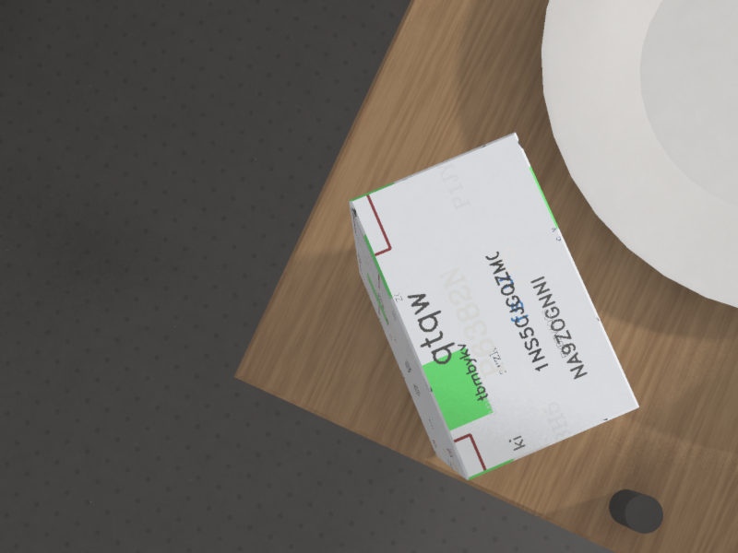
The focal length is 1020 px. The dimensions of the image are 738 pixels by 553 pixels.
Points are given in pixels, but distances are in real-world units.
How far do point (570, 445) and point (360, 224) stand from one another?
0.20 m

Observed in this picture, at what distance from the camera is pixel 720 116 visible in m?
0.48

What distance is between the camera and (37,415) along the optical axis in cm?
124.6

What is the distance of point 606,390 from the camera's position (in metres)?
0.30

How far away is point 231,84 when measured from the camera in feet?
4.26

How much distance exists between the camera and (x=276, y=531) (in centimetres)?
122.4

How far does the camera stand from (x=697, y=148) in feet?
1.57

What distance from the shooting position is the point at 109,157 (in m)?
1.29

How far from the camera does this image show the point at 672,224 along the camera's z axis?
0.47 m

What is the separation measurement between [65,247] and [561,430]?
1.07 meters

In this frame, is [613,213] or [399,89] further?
[399,89]

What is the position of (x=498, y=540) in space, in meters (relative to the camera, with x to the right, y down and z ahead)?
(0.155, 0.316, 1.220)

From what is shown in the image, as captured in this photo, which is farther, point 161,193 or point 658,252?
point 161,193

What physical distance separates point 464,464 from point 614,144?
22.4 cm

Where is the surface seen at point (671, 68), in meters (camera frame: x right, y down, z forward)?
(0.143, -0.099, 0.485)

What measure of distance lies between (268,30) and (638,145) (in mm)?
904
